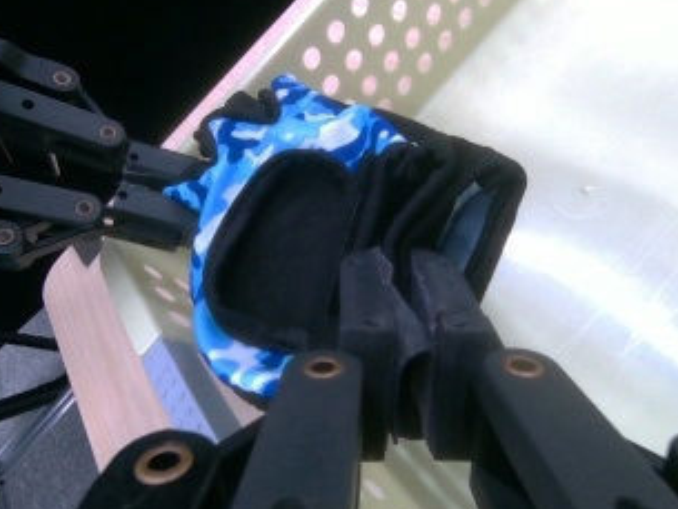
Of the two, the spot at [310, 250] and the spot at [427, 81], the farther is the spot at [427, 81].
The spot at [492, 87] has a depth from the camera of 23.9 centimeters.
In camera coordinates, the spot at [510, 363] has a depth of 6.9 centimeters.
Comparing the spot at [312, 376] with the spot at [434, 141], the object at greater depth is the spot at [434, 141].
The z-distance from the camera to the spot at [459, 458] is 7.6 centimeters.
